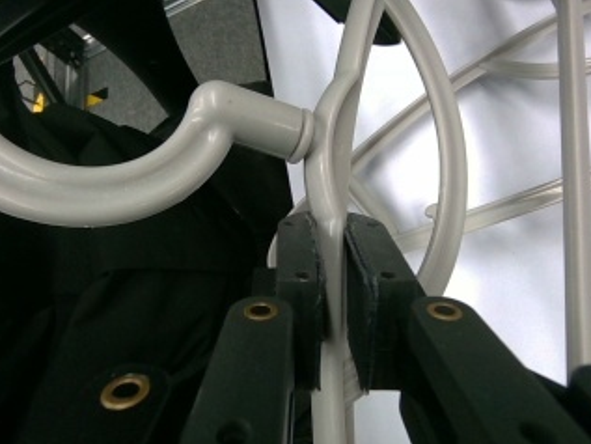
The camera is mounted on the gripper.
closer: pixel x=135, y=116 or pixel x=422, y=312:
pixel x=422, y=312
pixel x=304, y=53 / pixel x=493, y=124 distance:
13.5 centimetres
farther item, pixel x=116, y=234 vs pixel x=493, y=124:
pixel x=116, y=234
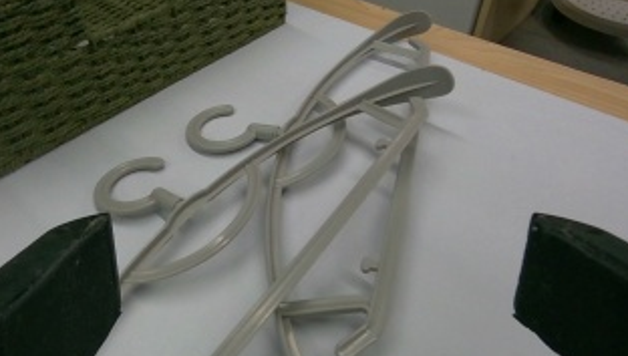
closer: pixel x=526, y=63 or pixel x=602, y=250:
pixel x=602, y=250
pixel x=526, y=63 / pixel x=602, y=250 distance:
45.5 centimetres
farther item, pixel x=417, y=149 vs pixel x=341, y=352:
pixel x=417, y=149
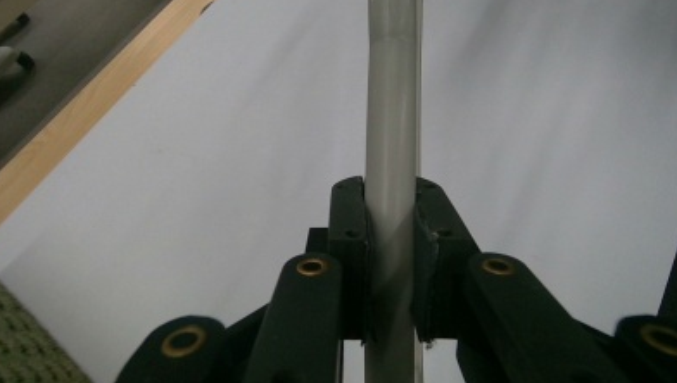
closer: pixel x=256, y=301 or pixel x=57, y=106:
pixel x=256, y=301
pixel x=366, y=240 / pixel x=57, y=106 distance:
167.4 centimetres
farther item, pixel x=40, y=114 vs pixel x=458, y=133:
pixel x=40, y=114
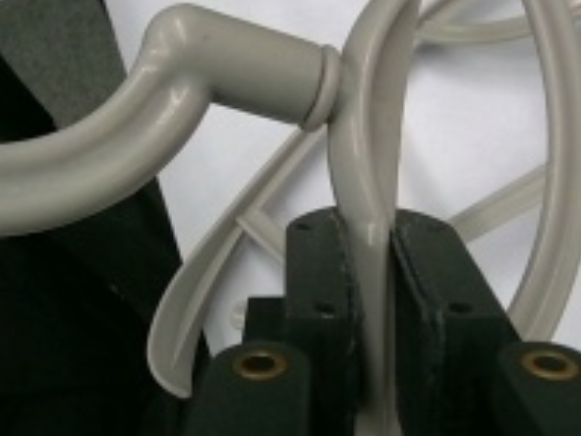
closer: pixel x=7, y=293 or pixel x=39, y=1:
pixel x=7, y=293
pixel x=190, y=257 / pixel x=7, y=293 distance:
13.4 centimetres
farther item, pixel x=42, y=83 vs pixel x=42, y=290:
pixel x=42, y=83
